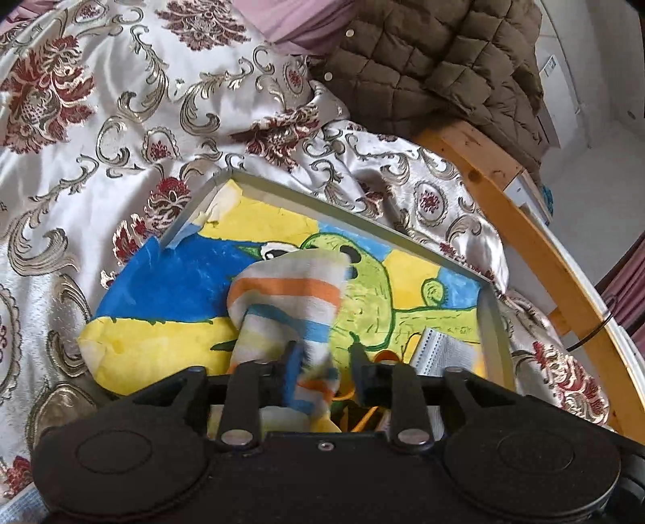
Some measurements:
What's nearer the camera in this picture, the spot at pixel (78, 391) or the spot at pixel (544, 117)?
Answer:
The spot at pixel (78, 391)
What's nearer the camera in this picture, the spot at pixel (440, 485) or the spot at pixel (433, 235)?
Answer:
The spot at pixel (440, 485)
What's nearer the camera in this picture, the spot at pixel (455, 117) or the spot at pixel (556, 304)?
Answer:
The spot at pixel (556, 304)
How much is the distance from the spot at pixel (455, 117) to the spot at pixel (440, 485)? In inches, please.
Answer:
27.8 inches
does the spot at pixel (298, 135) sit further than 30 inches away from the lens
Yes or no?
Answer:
No
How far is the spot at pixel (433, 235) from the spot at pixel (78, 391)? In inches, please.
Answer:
20.0 inches
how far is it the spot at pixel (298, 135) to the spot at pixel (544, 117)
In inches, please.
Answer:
65.8 inches
